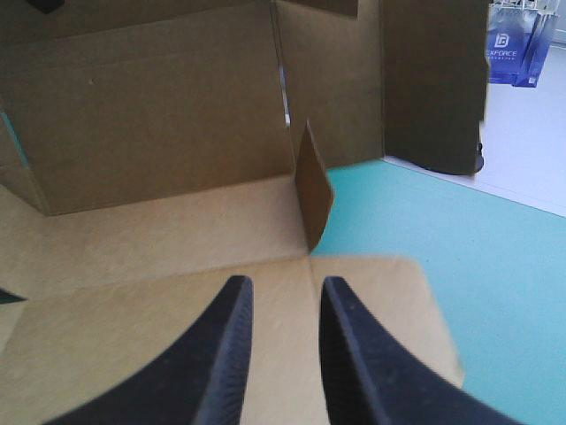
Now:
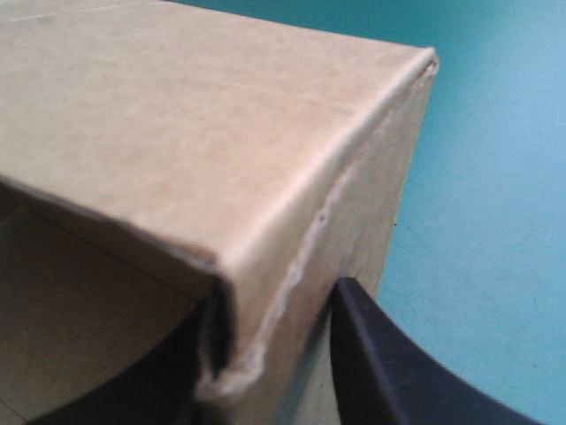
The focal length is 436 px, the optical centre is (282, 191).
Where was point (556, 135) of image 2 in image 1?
[364, 238]
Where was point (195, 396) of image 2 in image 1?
on the gripper
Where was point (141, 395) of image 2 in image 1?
on the gripper
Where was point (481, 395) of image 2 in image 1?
on the gripper
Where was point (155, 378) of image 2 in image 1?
on the gripper
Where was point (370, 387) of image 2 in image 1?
on the gripper
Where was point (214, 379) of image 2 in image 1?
on the gripper
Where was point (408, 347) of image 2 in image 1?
on the gripper
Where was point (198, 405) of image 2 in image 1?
on the gripper
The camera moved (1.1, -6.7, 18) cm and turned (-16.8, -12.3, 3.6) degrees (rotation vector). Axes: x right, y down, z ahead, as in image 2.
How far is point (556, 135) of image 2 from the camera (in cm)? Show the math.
Same point in image 1: (364, 238)
Lens distortion: small
Without the rotation = (364, 238) rotated by (16.8, 12.3, -3.6) degrees = (468, 98)
Disparity in x = 468 - 556 = -88 px
Pixels from centre = 468 - 282 = 186 px
Depth = (focal length × move right - pixels from centre × move ahead) / disparity = (436 × 1.1 - 186 × 18) / (-88) = (479.6 - 3348) / (-88) = -2868.4 / (-88) = 32.6 cm
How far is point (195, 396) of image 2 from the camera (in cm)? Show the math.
Same point in image 1: it moves with the camera, so can't triangulate
Estimated depth ≈ 6.7 cm
